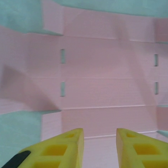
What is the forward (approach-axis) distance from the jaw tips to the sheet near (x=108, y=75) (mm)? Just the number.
123
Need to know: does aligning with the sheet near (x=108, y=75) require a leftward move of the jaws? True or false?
false
